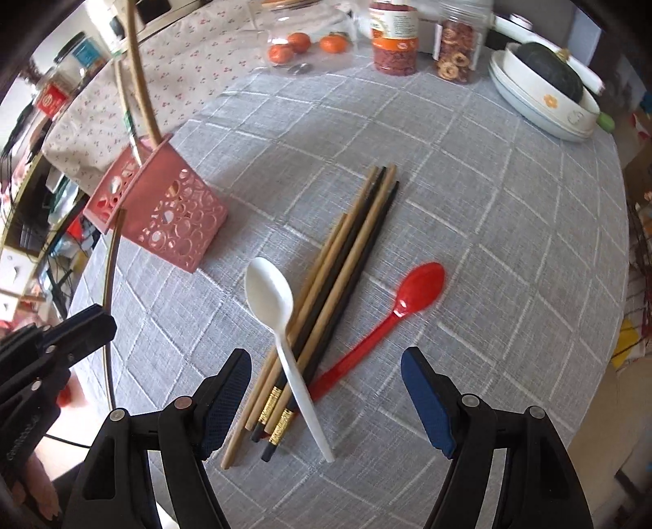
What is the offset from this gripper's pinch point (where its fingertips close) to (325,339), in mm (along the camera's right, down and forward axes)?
(-2, 1, 43)

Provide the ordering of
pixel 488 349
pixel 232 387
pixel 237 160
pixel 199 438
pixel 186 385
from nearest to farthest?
pixel 199 438
pixel 232 387
pixel 488 349
pixel 186 385
pixel 237 160

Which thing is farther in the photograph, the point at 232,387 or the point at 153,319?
the point at 153,319

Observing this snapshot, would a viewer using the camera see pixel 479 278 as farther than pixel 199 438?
Yes

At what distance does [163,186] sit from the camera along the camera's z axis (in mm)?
131

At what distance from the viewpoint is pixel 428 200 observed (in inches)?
7.35

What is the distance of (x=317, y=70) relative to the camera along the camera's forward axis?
248 millimetres

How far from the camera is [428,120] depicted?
0.667 feet

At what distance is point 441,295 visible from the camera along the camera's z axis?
0.553 ft

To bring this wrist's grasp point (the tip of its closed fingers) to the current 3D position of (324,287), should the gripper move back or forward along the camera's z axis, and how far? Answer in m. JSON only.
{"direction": "forward", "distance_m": 0.051}

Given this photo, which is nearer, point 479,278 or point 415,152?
point 479,278

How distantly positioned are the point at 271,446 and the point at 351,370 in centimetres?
8.5

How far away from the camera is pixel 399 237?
0.18 metres

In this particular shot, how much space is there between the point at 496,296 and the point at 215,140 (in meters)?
0.33

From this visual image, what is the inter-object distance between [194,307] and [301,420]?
5.13 inches

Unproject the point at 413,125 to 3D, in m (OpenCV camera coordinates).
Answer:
(0.087, -0.163, 0.204)

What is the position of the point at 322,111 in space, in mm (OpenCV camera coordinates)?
(-5, -190, 225)

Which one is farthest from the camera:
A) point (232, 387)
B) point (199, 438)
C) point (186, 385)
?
point (186, 385)

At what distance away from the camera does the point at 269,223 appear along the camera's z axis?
0.665 ft

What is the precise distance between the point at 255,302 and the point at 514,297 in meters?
0.21

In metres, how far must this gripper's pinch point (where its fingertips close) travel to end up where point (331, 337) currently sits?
0.05

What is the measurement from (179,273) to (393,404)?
21.5 cm

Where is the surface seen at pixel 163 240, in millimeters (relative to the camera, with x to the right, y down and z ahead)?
(-122, -34, 156)

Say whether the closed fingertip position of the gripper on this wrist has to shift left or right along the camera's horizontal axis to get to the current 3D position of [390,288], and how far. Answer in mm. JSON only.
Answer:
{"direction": "right", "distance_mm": 45}

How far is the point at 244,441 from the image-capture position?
0.17 m

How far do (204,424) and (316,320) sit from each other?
118 mm

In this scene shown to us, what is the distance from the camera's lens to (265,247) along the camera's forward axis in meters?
0.20
